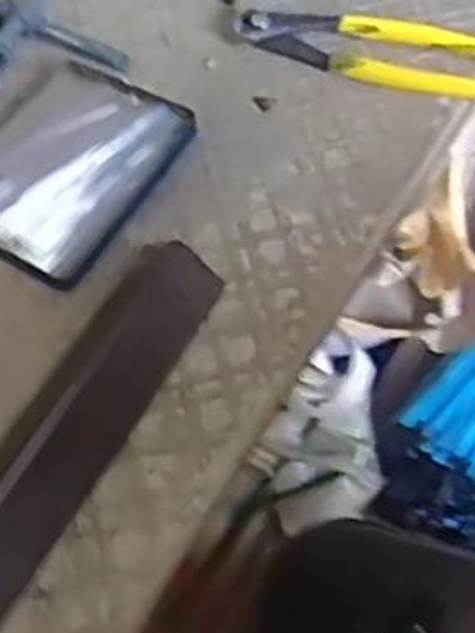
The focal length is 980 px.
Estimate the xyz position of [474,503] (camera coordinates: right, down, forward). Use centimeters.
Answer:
(24.2, 19.0, 107.1)

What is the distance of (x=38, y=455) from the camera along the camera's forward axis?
43.9 centimetres

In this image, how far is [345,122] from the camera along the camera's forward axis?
544 mm

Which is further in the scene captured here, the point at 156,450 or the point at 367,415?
the point at 367,415

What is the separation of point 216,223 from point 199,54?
0.391 feet

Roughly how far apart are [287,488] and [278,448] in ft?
0.136

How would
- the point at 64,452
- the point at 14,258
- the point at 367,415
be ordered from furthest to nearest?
the point at 367,415
the point at 14,258
the point at 64,452

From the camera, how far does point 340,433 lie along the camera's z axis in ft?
3.471

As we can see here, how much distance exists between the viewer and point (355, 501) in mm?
1061

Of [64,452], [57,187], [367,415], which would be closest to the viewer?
[64,452]

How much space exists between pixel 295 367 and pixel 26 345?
0.426ft

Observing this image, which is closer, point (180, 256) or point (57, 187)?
point (180, 256)

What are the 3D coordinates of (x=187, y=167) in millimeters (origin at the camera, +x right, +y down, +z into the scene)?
(-27, -81, 530)

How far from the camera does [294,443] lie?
3.480ft

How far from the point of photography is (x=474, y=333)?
1.105 meters

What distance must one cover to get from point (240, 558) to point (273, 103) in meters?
0.656

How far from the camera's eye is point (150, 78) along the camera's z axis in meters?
0.553

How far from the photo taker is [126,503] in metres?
0.438

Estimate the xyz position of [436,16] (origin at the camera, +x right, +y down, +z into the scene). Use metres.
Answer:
(0.120, -0.181, 0.588)

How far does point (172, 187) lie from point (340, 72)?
12.0 centimetres

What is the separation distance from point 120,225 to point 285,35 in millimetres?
158

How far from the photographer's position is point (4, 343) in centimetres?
47.4
